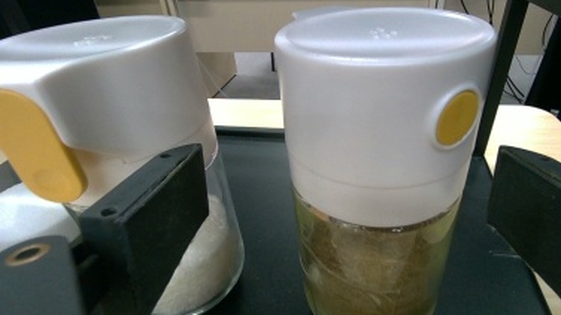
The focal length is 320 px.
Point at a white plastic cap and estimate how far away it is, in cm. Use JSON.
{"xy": [385, 67], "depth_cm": 6.9}
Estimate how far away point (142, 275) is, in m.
0.064
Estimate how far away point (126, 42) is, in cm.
9.3
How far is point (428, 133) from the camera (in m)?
0.075
